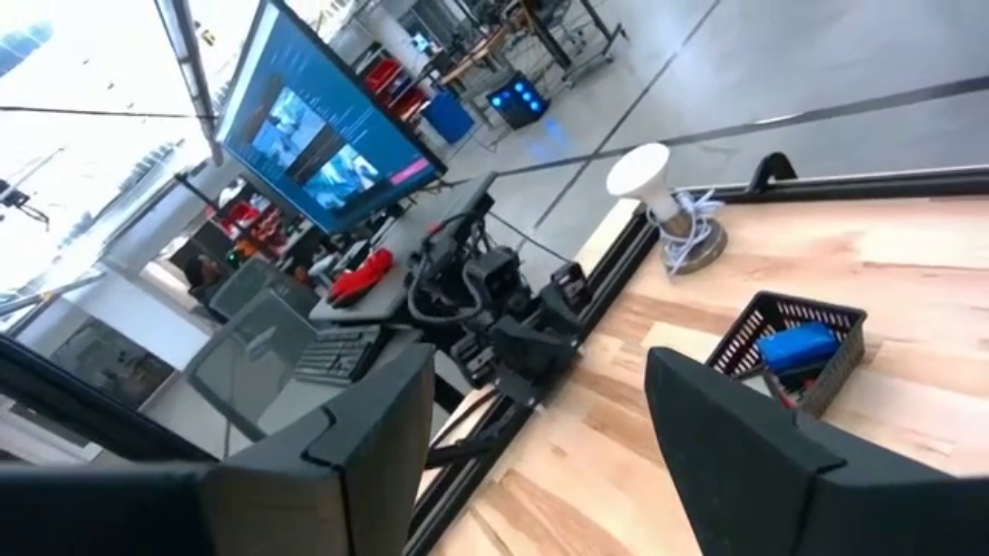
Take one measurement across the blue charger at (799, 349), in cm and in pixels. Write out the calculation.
Physical size ≈ 3.5 cm
Endpoints: (793, 329), (804, 364)
Apparent size = √((804 − 793)² + (364 − 329)²) = 37 px
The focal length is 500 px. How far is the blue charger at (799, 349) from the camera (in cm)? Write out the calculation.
Depth = focal length × physical size / apparent size = 500 × 3.5 / 37 = 47.3 cm
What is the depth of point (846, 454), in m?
0.06
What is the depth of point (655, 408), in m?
0.10
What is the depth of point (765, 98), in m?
2.71
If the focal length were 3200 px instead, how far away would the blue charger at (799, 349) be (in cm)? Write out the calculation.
Depth = focal length × physical size / apparent size = 3200 × 3.5 / 37 = 302.7 cm
